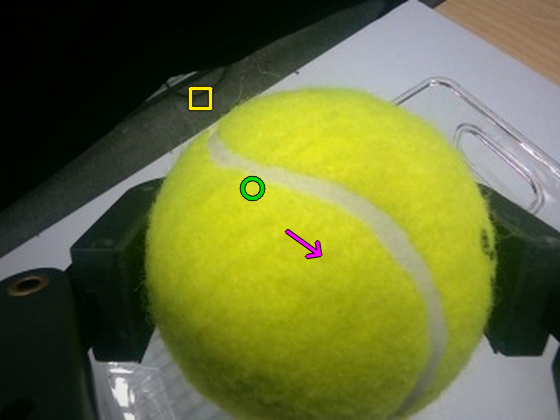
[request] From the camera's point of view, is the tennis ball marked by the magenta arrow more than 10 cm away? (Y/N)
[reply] N
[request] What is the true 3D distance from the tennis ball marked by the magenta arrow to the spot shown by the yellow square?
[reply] approximately 131.9 cm
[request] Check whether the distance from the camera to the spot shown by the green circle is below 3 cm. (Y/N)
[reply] N
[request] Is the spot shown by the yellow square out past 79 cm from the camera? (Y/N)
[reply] Y
